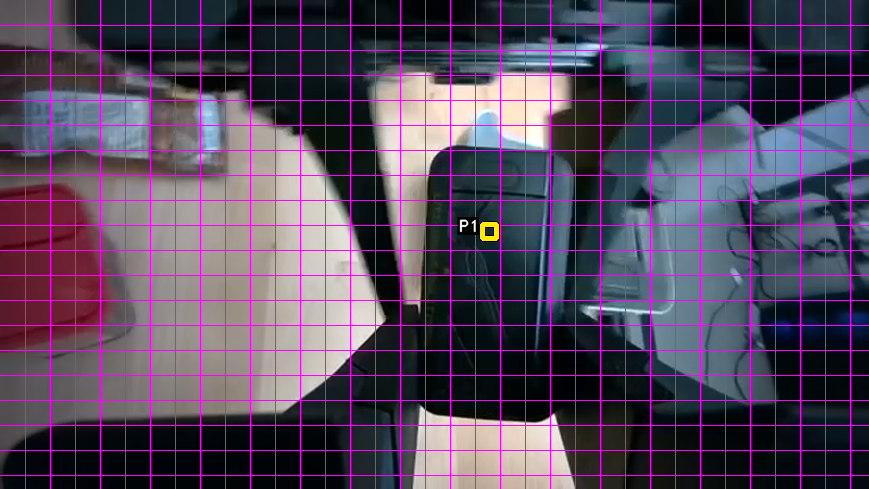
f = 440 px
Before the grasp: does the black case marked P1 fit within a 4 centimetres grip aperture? Yes
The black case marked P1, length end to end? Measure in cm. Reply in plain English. 5.7 centimetres, roughly.
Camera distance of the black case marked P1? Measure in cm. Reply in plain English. It's 9.1 centimetres away.
